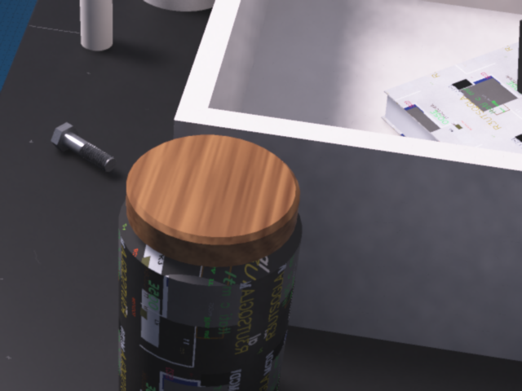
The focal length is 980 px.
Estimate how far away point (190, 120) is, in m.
0.445
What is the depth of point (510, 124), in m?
0.628
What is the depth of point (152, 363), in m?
0.404
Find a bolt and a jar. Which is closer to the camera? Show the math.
Bolt: at (81, 147), depth ≈ 60.2 cm
Jar: at (206, 266), depth ≈ 36.8 cm
Comparison: 36.8 < 60.2
Answer: jar
